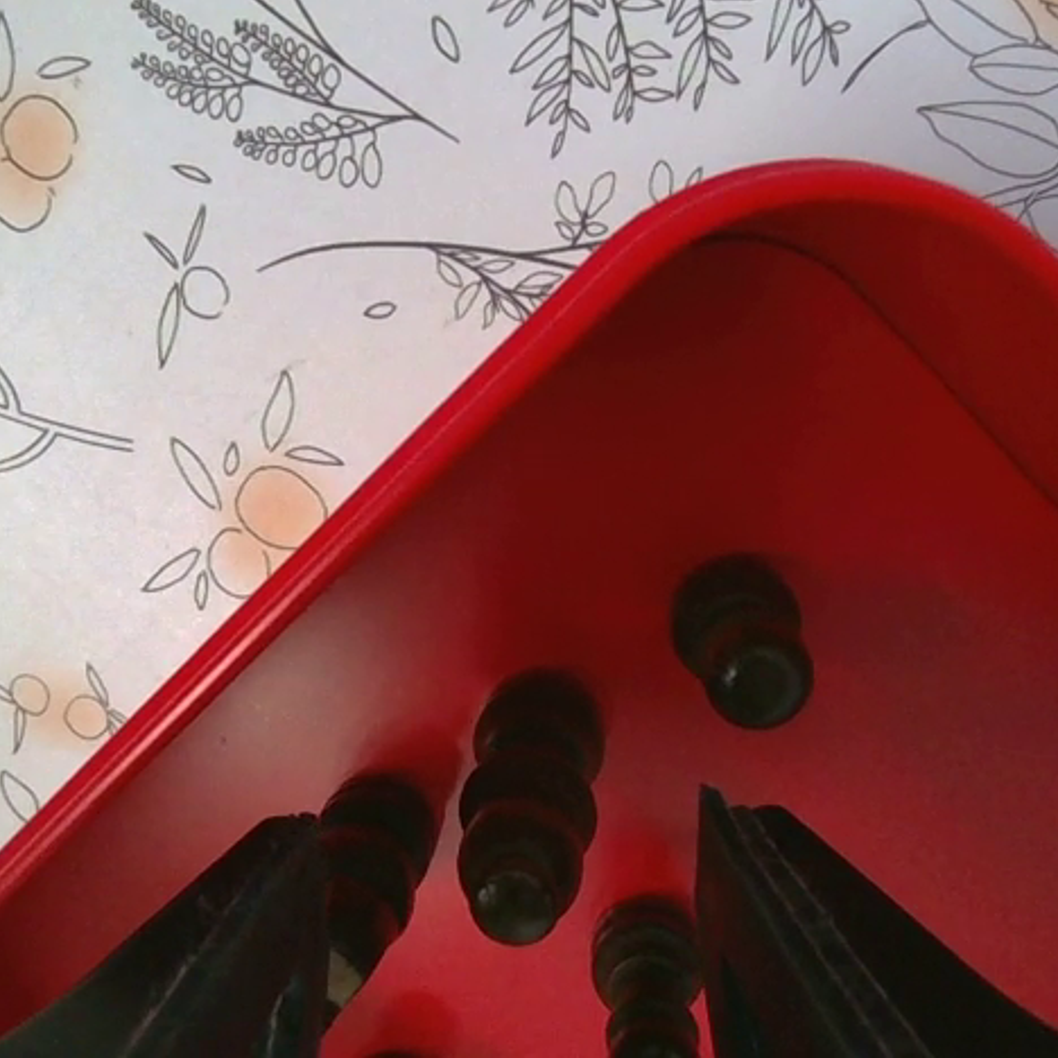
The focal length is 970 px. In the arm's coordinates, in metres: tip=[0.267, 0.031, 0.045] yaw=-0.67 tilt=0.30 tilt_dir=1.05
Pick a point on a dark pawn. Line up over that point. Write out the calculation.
Dark pawn: at (735, 606)
Going straight down, the gripper lands at: (530, 869)
Error right in the picture ≈ 0.022 m
Error up in the picture ≈ 0.022 m
Picture right, in the arm's axes = (cos(yaw), sin(yaw)) = (cos(-0.67), sin(-0.67)) = (0.784, -0.621)
Picture up, in the arm's axes = (-sin(yaw), cos(yaw)) = (0.621, 0.784)
Move = error right × picture right + error up × picture up = 0.022 × (0.784, -0.621) + 0.022 × (0.621, 0.784) = (0.031, 0.004) m
Target = tip + move = (0.267, 0.031) + (0.031, 0.004) = (0.298, 0.035) m
Length of the move = √(0.031² + 0.004²) = 0.031 m
Lined up before the move (within 0.02 m)? 0.031 ≥ 0.02, so no
